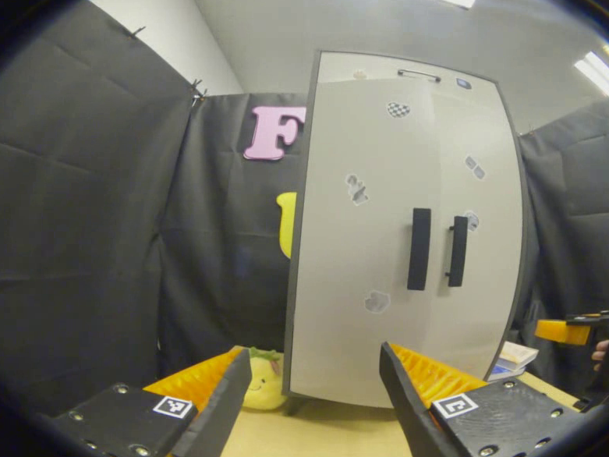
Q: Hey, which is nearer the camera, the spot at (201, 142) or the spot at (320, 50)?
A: the spot at (320, 50)
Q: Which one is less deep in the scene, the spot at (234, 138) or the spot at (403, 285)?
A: the spot at (403, 285)
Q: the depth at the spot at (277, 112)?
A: 123 cm
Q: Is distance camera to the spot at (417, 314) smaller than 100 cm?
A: yep
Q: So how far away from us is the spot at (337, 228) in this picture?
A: 50 cm
